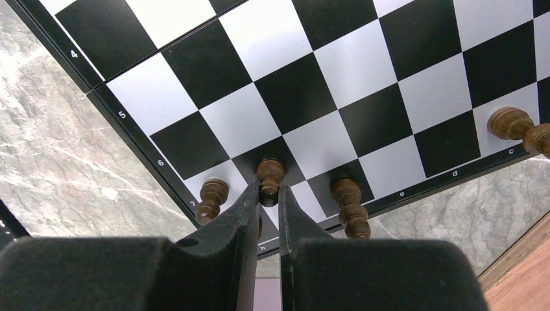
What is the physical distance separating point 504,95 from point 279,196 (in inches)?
4.97

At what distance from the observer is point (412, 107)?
14.3 centimetres

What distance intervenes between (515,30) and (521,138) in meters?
0.051

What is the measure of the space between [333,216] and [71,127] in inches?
6.48

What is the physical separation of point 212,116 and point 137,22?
0.053m

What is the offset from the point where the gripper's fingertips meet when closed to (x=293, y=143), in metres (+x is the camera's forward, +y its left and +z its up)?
(0.002, -0.013, 0.024)

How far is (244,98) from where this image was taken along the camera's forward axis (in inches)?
5.50

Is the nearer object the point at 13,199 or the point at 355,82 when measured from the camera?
the point at 355,82

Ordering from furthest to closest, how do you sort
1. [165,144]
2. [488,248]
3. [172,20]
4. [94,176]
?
[488,248] > [94,176] > [165,144] > [172,20]

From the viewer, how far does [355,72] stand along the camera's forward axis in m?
0.135

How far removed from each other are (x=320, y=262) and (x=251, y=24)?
0.117m

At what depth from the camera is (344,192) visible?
15.5 cm

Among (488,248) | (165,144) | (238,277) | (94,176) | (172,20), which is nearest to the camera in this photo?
(238,277)

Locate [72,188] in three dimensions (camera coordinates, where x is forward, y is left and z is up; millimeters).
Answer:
(182, 136, -22)

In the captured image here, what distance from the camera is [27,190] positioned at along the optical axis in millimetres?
182

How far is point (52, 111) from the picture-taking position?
6.22 inches

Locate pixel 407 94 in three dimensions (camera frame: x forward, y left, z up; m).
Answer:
(0.140, -0.064, 0.030)

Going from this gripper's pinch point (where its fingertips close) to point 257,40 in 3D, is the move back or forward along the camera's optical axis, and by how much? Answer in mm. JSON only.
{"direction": "back", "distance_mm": 22}

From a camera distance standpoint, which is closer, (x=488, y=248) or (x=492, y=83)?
(x=492, y=83)

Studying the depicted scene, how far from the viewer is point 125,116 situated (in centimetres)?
14.3

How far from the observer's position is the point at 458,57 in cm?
13.2

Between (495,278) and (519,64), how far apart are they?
171 millimetres

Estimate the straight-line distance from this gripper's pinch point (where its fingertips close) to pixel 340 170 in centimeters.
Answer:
4.2

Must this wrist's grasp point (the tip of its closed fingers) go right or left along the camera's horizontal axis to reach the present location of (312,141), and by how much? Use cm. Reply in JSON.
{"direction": "right", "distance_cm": 2.3}

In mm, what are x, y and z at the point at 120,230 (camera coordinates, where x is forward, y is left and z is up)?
(200, 114, -55)

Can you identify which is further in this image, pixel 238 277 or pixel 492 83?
pixel 492 83

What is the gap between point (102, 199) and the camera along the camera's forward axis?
0.187 metres
